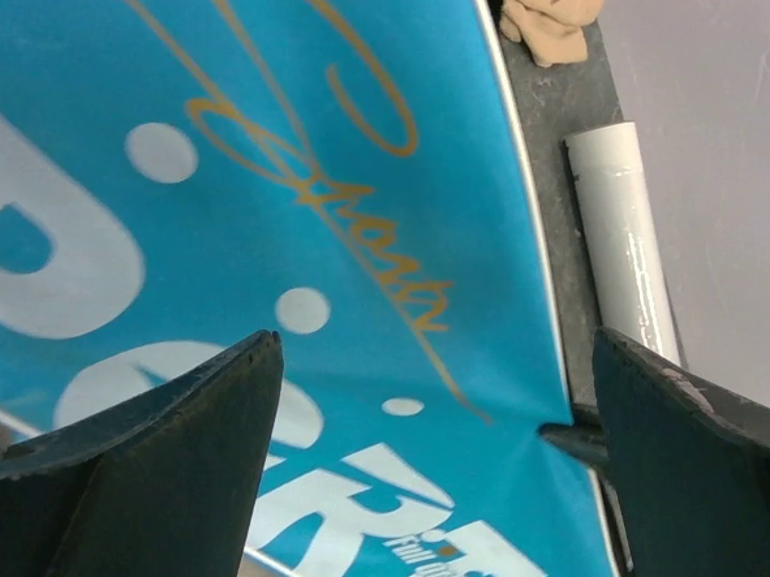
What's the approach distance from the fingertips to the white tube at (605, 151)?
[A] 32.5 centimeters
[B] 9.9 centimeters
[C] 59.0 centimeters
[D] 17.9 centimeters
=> A
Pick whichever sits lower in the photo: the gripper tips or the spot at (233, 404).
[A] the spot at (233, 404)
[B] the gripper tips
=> A
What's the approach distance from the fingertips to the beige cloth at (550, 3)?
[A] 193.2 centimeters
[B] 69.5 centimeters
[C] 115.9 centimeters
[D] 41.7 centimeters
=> D
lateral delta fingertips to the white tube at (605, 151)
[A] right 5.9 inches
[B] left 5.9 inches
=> A
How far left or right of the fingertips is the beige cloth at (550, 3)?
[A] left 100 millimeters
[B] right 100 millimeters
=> B
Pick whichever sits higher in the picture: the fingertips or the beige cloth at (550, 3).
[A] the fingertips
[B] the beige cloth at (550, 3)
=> B
